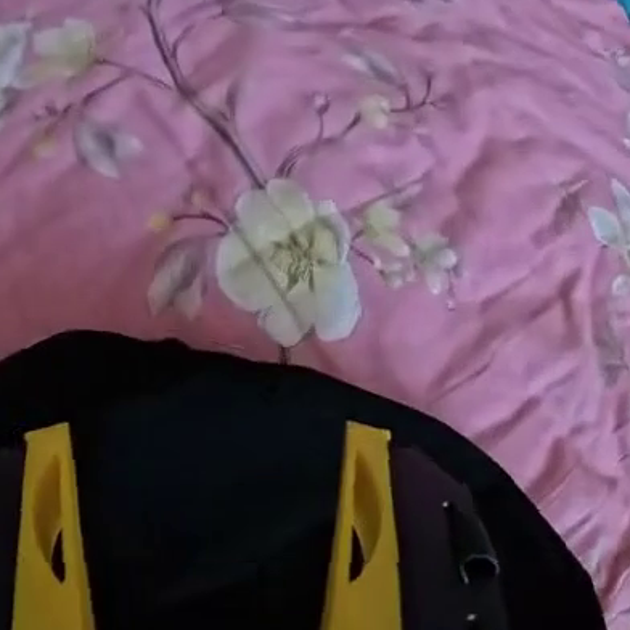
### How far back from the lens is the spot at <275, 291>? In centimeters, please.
25.7 cm

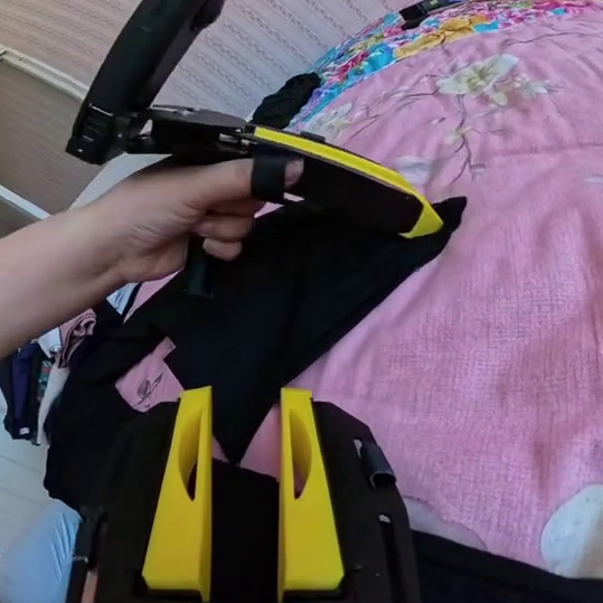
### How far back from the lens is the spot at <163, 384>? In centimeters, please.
34.0 cm

